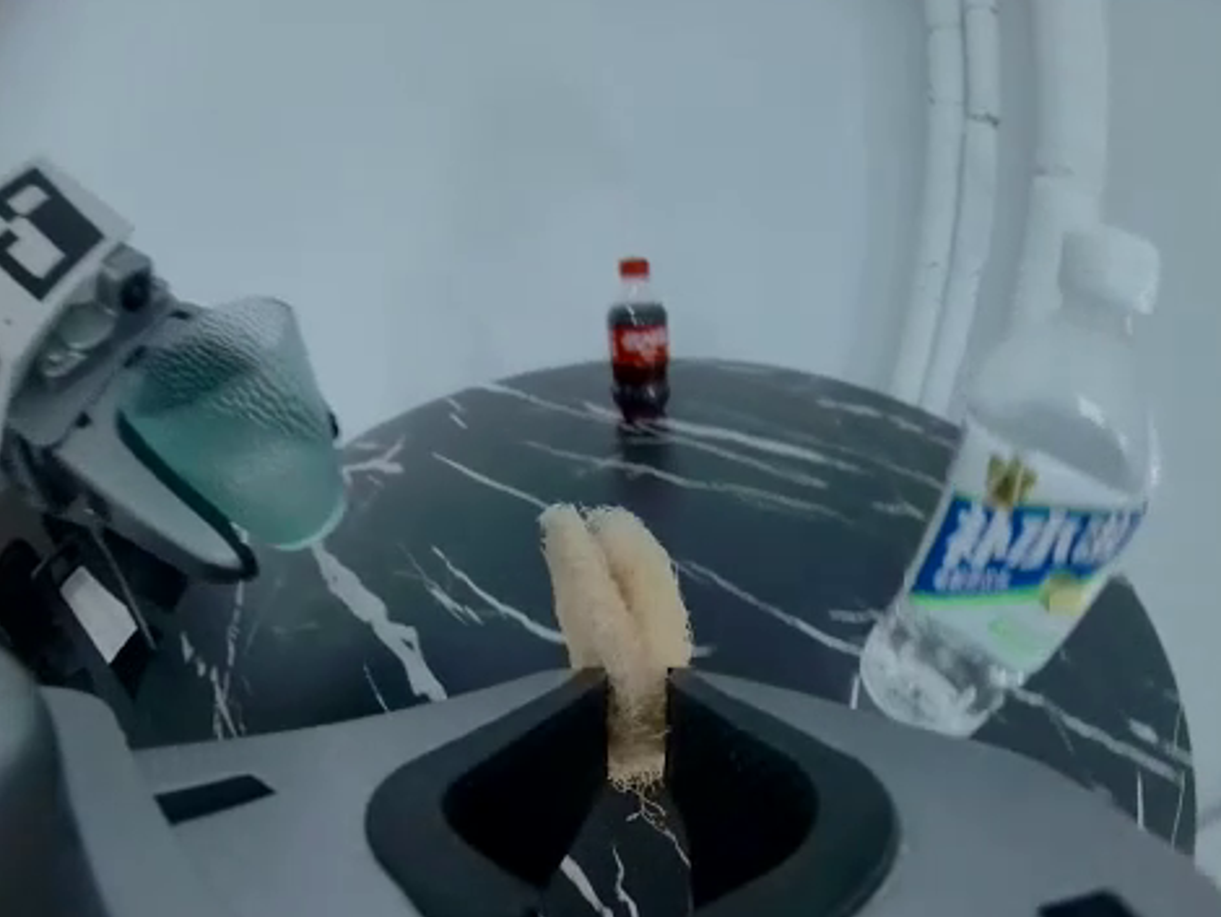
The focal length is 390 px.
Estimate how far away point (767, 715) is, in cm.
7.5
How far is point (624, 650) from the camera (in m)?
0.11
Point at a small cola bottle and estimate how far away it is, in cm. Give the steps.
Location: (635, 344)
Endpoints: (633, 257), (644, 421)
Apparent span = sqrt((644 - 633)^2 + (421 - 257)^2) = 164 px
Real span: about 16.1 cm
Distance = focal length * real span / apparent span = 390 * 16.1 / 164 = 38.3 cm
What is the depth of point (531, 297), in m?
0.68
